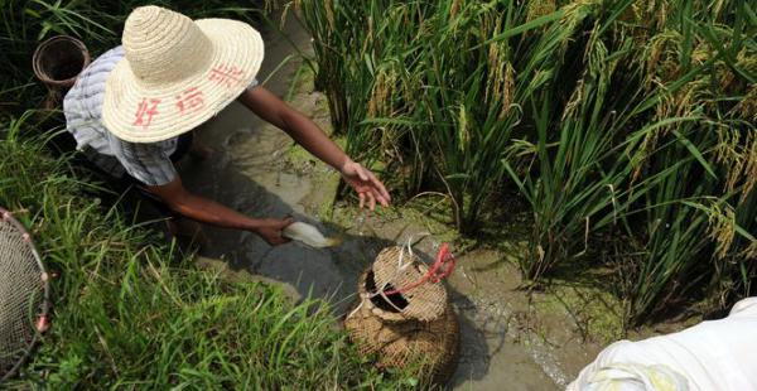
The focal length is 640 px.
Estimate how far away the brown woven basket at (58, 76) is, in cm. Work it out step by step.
Edge pixels: (88, 50), (44, 106)
True span ≈ 29.3 cm
Span in the image = sqrt((88 - 44)^2 + (106 - 50)^2) = 71 px
Distance from the camera = focal length * true span / span in the image = 640 * 29.3 / 71 = 264.1 cm
